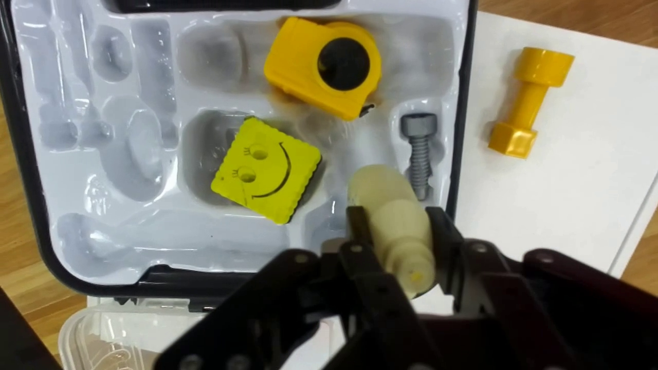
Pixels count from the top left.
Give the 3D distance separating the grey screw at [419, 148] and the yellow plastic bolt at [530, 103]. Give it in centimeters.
8.5

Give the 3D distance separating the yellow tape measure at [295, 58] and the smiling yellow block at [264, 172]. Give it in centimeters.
6.7

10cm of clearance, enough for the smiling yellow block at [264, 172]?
Yes

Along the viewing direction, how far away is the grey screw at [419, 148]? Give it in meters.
0.221

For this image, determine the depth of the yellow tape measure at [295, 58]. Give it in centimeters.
21.3

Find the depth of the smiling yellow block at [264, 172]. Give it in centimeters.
21.9

